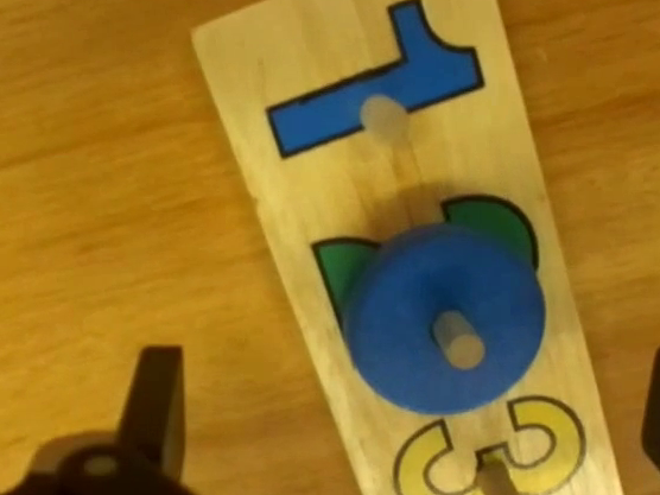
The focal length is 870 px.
Find the depth of the point at (133, 274). (Unit: mm) Digits only. 171
Find a wooden number board. Give the pixel, then the depth in mm. (311, 194), 164mm
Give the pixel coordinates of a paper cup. paper cup not found
At which pixel can you see the green numeral, and how far away, in mm? (495, 227), 170mm
How far does the camera sit from the wooden peg at (458, 341), in mm? Digits only. 153
